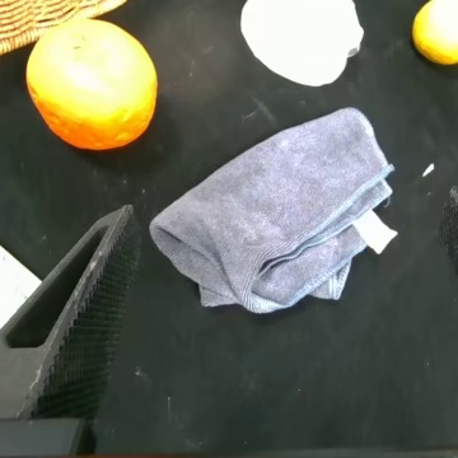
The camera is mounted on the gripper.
(1) the towel, width
No need to be exact. Don't use digits.
Solution: Twelve centimetres
